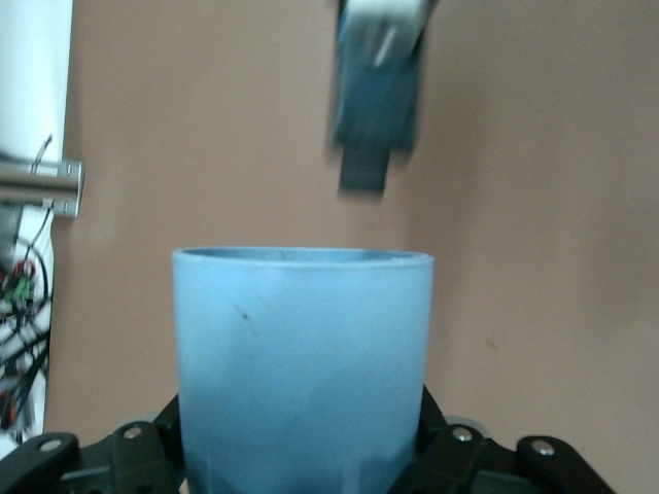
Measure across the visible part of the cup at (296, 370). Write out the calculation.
Real size ≈ 6.9 cm
Edges: (178, 370), (423, 370)
Size in the image = 423 - 178 = 245 px
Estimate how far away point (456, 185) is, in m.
0.536
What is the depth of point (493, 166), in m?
0.527
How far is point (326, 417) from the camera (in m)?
0.098
